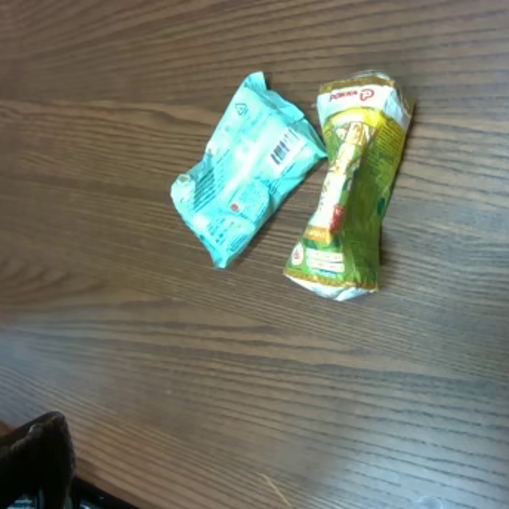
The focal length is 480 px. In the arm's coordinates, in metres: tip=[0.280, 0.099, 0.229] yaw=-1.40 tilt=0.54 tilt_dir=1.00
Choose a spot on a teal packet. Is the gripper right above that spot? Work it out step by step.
Teal packet: at (265, 150)
Going straight down, the gripper lands at: (453, 293)
Offset right in the picture ~ -0.126 m
Offset up in the picture ~ 0.097 m
Picture right, in the arm's axes = (cos(yaw), sin(yaw)) = (cos(-1.40), sin(-1.40)) = (0.170, -0.985)
Picture up, in the arm's axes = (-sin(yaw), cos(yaw)) = (0.985, 0.170)
Move = offset right * picture right + offset up * picture up = -0.126 * (0.170, -0.985) + 0.097 * (0.985, 0.170) = (0.074, 0.141) m
Target = tip + move = (0.280, 0.099) + (0.074, 0.141) = (0.354, 0.240) m
Distance to move = sqrt(0.074**2 + 0.141**2) = 0.159 m
Lined up (within 0.02 m)? 0.159 >= 0.02, so no
